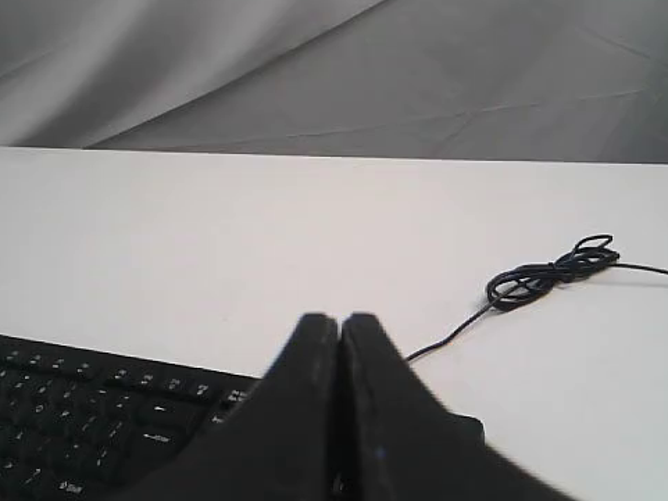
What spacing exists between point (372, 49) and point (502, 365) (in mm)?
746

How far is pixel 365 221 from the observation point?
59.6 centimetres

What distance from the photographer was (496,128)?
3.541ft

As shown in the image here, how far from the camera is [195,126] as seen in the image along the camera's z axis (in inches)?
47.85

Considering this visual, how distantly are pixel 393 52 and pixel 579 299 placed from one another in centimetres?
68.3

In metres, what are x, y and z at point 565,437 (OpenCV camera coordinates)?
(0.120, 0.097, 0.366)

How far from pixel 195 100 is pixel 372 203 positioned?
66.0cm

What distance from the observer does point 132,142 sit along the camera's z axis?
1.267 m

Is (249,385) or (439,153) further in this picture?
(439,153)

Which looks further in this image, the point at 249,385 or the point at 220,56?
the point at 220,56

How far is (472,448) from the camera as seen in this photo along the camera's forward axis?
2.95 inches

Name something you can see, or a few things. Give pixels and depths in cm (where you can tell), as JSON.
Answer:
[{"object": "cable", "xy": [553, 275]}, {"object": "keyboard", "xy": [11, 417], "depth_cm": 39.2}]

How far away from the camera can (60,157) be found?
0.820 meters

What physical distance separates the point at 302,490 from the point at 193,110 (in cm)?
119.1

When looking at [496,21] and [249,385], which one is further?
[496,21]

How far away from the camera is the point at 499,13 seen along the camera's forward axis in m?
0.983

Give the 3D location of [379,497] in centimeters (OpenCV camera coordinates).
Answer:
(0.4, 2.2, 6.3)

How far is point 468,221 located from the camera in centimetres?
57.5
